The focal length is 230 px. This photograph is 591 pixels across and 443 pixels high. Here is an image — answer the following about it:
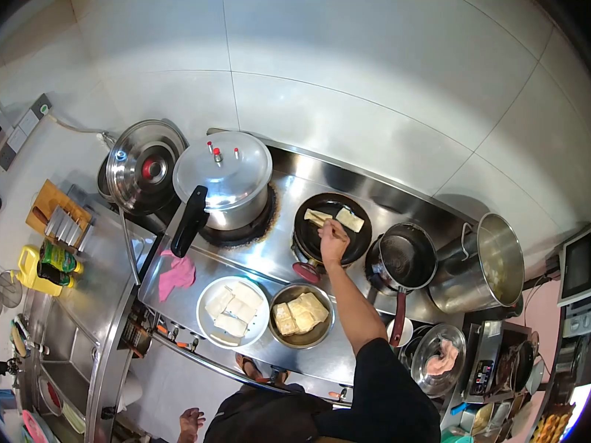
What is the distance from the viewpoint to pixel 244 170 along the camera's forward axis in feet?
2.085

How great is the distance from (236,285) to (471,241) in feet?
2.485

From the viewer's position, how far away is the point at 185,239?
53.2 centimetres

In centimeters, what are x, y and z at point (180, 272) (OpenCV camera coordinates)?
(-42.1, 18.4, 73.7)

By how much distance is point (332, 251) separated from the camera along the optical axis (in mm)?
606

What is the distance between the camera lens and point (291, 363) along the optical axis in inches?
26.30

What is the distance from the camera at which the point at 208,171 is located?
2.006 ft

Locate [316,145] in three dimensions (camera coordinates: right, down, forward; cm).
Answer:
(8.1, -28.3, 80.8)

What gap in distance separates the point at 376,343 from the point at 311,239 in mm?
525

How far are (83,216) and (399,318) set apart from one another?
1.304m

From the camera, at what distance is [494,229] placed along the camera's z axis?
59.2 centimetres

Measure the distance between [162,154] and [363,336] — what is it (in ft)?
3.239

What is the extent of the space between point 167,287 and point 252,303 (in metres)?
0.346

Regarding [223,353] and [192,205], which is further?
[223,353]

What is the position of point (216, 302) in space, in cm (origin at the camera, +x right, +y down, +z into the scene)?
(-24.6, 25.5, 64.9)

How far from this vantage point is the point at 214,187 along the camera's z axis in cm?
60.4

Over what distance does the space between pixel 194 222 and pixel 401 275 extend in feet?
2.343

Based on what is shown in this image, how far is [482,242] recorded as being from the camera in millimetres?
576

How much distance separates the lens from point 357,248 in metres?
0.741
